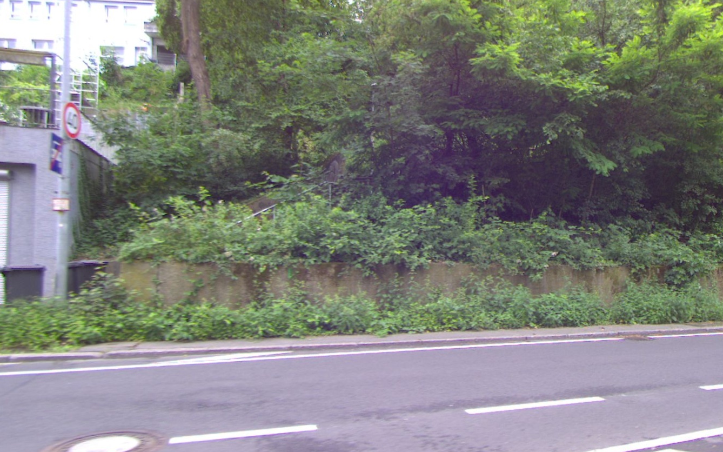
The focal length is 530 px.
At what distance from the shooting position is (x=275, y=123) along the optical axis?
711 inches

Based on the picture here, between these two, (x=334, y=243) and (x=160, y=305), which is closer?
(x=160, y=305)

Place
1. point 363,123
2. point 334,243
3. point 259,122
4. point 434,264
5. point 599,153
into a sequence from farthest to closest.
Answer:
point 259,122, point 599,153, point 363,123, point 434,264, point 334,243

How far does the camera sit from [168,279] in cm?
951

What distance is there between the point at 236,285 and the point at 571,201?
1169 centimetres

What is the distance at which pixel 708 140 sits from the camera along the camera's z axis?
13884 millimetres

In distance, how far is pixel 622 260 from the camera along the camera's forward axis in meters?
12.3

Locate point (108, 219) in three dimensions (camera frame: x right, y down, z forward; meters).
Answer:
(-6.41, -0.13, 14.30)

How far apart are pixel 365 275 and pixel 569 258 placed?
5.01 meters

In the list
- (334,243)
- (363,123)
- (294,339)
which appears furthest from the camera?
(363,123)

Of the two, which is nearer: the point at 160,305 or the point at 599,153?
the point at 160,305

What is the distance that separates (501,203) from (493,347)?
8.40 m

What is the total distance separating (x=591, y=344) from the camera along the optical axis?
8441 millimetres

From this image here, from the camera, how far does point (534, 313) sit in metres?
10.7

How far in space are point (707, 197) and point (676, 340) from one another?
830 cm

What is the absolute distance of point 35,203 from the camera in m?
12.3

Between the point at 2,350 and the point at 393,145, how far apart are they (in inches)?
363

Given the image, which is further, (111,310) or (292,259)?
(292,259)

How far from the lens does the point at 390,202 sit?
13.8m

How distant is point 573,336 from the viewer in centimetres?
915

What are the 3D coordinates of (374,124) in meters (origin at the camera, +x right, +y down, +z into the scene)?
(0.31, -2.17, 11.91)

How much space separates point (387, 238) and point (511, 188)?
580 centimetres

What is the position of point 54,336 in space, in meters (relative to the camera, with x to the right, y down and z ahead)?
(-4.64, 1.63, 8.56)
